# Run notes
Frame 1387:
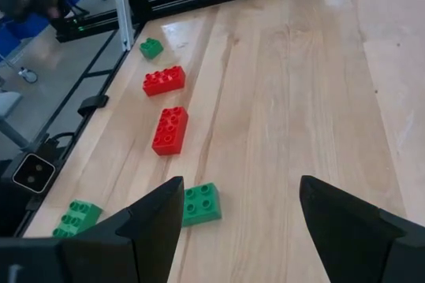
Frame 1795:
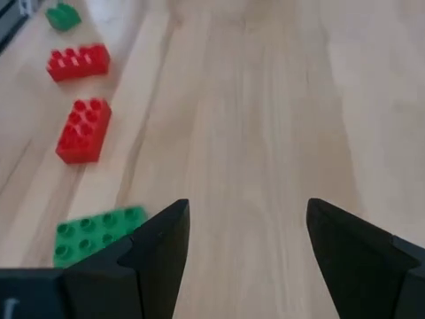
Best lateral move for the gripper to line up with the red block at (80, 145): left.
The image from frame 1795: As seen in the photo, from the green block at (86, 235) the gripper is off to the right.
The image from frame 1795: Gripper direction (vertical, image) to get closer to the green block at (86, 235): down.
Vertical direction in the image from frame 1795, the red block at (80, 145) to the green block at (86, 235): down.
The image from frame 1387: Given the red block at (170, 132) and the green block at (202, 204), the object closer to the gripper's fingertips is the green block.
